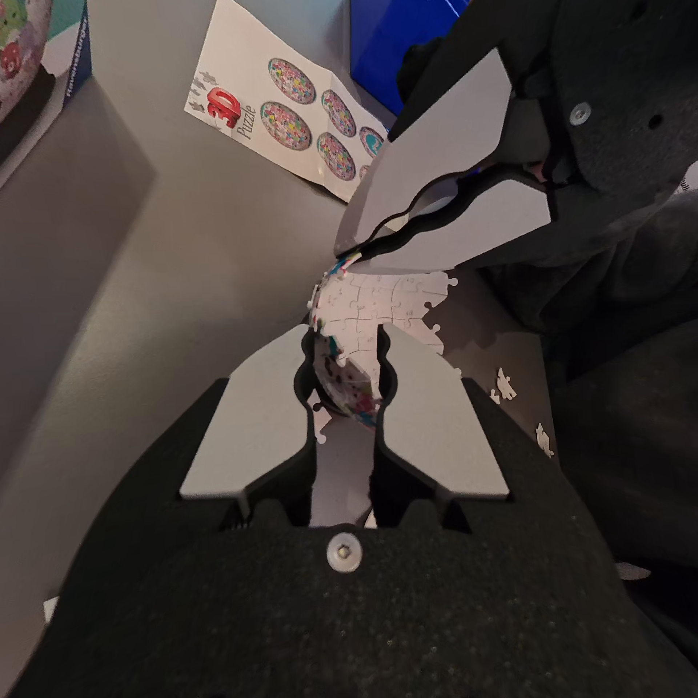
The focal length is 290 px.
camera range to pixel 249,42 (centimetres) ... 24.9
closest to lens, pixel 392,688 or pixel 336,49 ... pixel 392,688
more remote of pixel 510,208 and pixel 412,494 ... pixel 510,208
pixel 306,104 to pixel 168,382 depth separation (centimetres) ... 11.8
pixel 336,49 to pixel 412,494 straight line (centimetres) ... 44.9
pixel 392,688 → pixel 510,208 length (centimetres) ... 14.1
measured distance pixel 168,382 to pixel 306,104 (centimetres) ... 27.5
